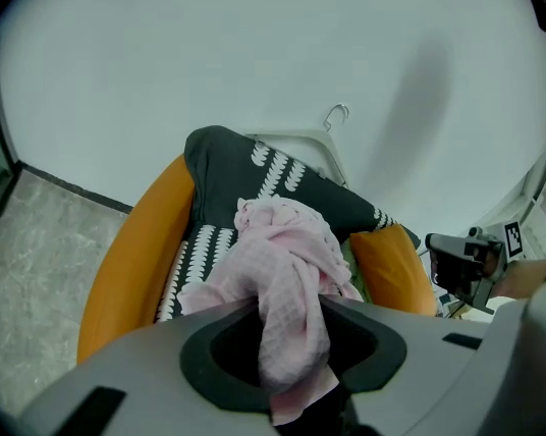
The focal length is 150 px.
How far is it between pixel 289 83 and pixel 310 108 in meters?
0.084

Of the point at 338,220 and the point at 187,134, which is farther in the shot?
the point at 338,220

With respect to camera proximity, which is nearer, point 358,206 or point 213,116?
point 213,116

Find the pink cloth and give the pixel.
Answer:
(289, 269)

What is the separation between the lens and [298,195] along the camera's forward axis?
49.3 centimetres

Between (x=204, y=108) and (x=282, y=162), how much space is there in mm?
261

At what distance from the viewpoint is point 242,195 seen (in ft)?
1.505

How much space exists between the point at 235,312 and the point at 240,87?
1.438 feet

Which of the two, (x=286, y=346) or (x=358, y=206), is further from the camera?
(x=358, y=206)

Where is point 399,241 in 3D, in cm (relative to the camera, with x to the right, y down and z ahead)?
(53.0, 9.9, 51.8)

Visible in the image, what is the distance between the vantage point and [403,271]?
43.3cm

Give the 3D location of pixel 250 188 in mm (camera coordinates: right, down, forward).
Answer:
(-69, -86, 454)

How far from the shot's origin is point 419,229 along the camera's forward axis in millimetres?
645

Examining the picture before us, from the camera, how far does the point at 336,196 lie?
51.7 cm

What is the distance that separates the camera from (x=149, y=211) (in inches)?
11.88

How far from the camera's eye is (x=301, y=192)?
490mm

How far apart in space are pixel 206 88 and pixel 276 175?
0.302 meters

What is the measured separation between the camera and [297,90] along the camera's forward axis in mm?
316
